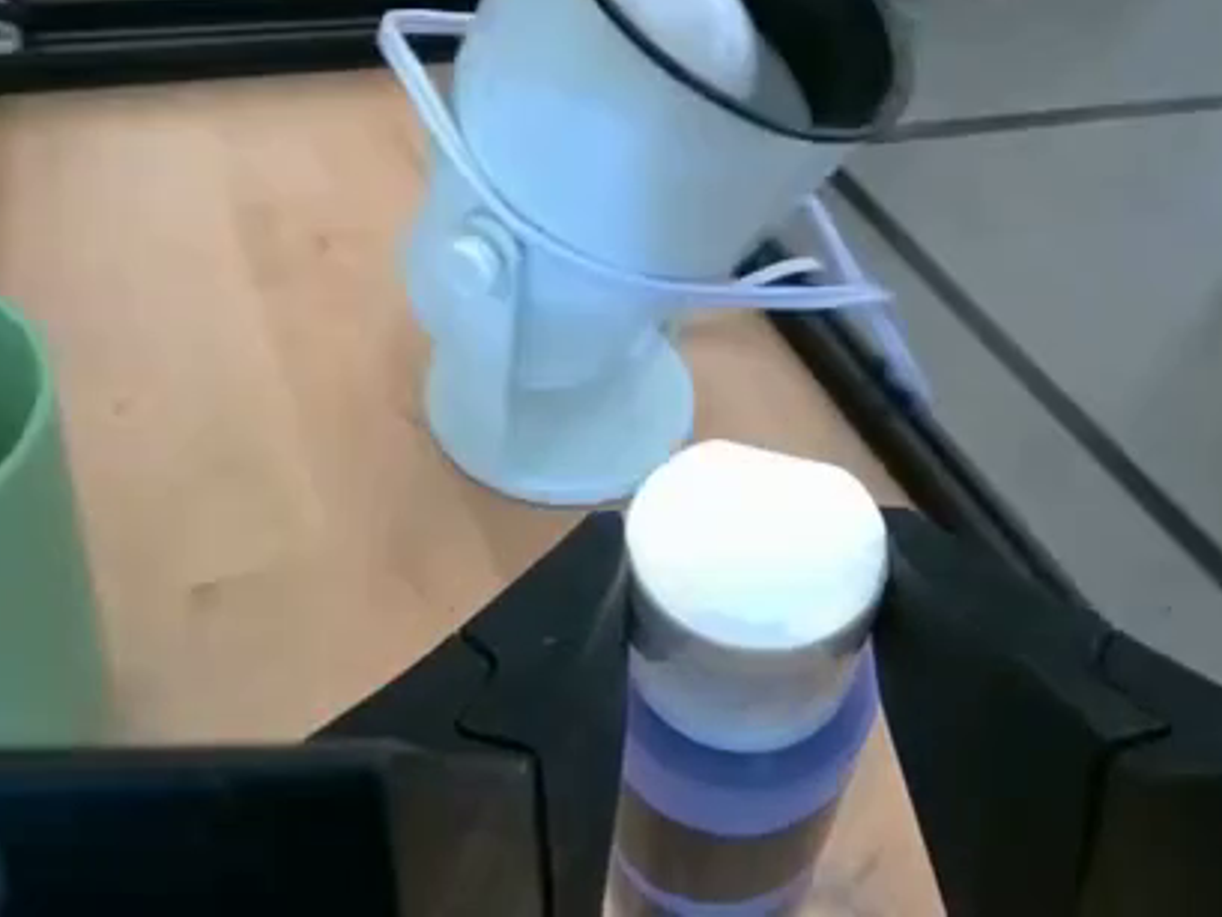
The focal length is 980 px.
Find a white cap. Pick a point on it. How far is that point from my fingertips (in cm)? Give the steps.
Where the fingertips would meet: pixel (745, 554), depth ≈ 10.9 cm
White cap: pixel (754, 524), depth ≈ 9.9 cm
Forward = object depth - fingertip depth = 9.9 - 10.9 = -1.0 cm
Right of the fingertips ≈ 0.0 cm
Down from the fingertips ≈ -0.5 cm
Straight-line distance = sqrt(forward^2 + right^2 + down^2) = sqrt((-1.0)^2 + 0.0^2 + (-0.5)^2) = 1.1 cm
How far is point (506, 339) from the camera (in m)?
0.283
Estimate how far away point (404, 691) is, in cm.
6.6
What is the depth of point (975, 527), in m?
0.357
